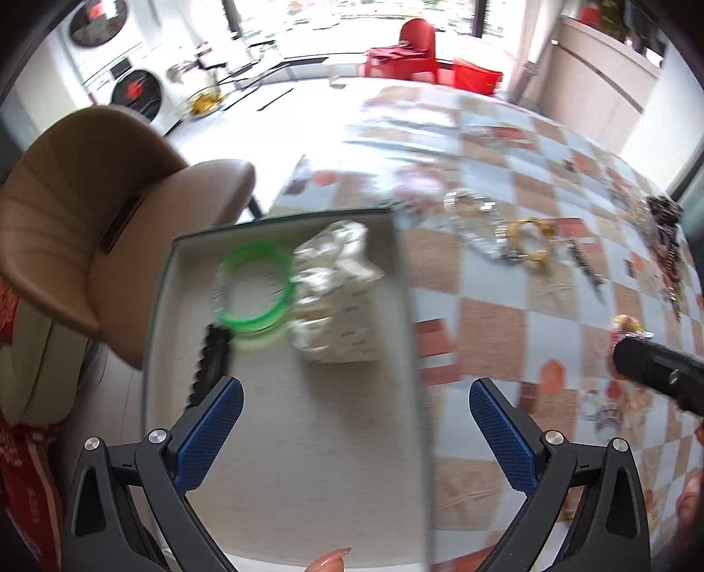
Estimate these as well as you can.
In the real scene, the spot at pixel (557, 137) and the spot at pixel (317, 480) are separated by 56.9 centimeters, point to point.
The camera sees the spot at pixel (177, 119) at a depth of 149.9 centimeters.
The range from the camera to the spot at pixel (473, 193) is 26.1 centimeters.
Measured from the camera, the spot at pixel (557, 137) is 30.2 centimeters away.
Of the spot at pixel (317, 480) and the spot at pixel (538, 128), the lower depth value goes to the spot at pixel (317, 480).
